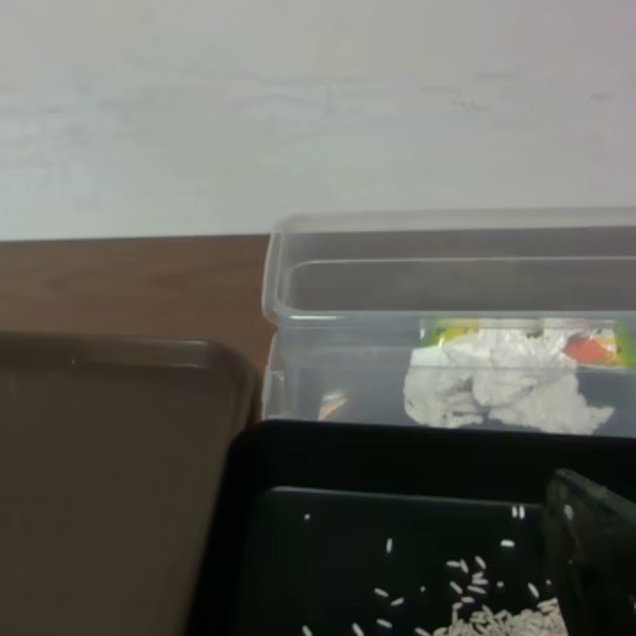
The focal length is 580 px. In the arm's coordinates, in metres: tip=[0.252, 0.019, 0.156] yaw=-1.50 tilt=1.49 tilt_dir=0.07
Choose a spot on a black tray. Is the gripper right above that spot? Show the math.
Black tray: pixel (417, 486)
Going straight down, the gripper lands: below the picture
Gap right in the picture ≈ 0.077 m
Gap up in the picture ≈ 0.154 m
Picture right, in the arm's axes = (cos(yaw), sin(yaw)) = (cos(-1.50), sin(-1.50)) = (0.071, -0.997)
Picture up, in the arm's axes = (-sin(yaw), cos(yaw)) = (0.997, 0.071)
Move = gap right × picture right + gap up × picture up = 0.077 × (0.071, -0.997) + 0.154 × (0.997, 0.071) = (0.159, -0.066) m
Target = tip + move = (0.252, 0.019) + (0.159, -0.066) = (0.411, -0.047) m
Distance to move = √(0.159² + (-0.066)²) = 0.172 m
Lined up (within 0.02 m)? 0.172 ≥ 0.02, so no
